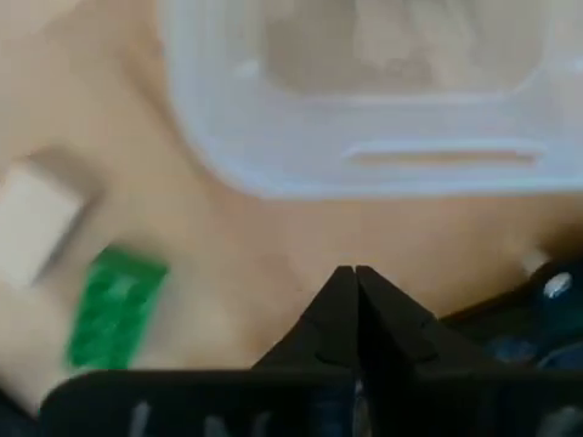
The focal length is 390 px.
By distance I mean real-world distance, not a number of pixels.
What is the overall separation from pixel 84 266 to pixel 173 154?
7.8 cm

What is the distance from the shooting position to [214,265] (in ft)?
0.661

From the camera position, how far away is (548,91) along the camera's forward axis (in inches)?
6.34

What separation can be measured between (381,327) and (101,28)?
16.0 cm

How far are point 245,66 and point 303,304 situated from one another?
0.394 ft

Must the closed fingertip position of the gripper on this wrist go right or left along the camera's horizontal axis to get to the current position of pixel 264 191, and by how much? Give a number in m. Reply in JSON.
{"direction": "left", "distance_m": 0.031}

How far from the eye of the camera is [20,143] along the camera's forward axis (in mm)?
181

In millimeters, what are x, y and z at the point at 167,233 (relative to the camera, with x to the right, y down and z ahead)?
(-60, 7, 196)

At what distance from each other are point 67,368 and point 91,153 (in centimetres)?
13.2

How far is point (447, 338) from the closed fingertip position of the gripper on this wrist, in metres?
0.044

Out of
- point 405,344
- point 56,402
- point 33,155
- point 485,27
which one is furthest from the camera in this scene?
point 33,155

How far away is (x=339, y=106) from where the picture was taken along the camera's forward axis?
168mm

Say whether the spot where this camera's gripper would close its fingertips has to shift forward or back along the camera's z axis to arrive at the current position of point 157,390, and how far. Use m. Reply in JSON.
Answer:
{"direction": "back", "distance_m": 0.074}

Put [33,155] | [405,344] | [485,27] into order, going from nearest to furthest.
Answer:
[405,344], [485,27], [33,155]

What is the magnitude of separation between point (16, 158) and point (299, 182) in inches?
5.01

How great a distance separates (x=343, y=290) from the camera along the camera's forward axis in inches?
3.43

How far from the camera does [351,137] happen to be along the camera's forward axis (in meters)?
0.173

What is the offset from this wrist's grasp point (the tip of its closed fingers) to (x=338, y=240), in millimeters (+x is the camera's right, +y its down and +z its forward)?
(5, -7, 85)

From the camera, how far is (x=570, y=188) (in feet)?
0.584

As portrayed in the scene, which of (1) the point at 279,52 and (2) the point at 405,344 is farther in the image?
(1) the point at 279,52

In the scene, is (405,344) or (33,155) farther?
(33,155)

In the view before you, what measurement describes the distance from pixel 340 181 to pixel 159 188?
84 mm

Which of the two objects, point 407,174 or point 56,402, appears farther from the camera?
point 407,174

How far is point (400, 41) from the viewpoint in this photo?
157 millimetres

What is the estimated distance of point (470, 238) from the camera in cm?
19.0

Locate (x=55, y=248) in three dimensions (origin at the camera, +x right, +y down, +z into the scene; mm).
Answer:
(-108, 14, 188)

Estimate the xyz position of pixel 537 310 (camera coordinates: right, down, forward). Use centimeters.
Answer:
(11.9, 4.4, 18.0)
